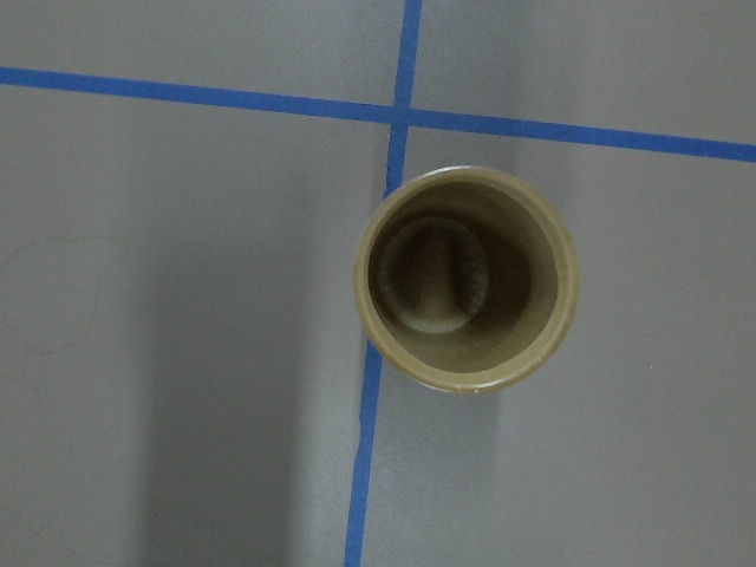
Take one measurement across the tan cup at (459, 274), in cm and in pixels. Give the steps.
Real size ≈ 8.2 cm
Edge pixels: (373, 217), (559, 341)
Apparent size = √((559 - 373)² + (341 - 217)²) = 224 px
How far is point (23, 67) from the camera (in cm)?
32.2
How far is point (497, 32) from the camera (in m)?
0.32
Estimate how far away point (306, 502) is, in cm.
33.1
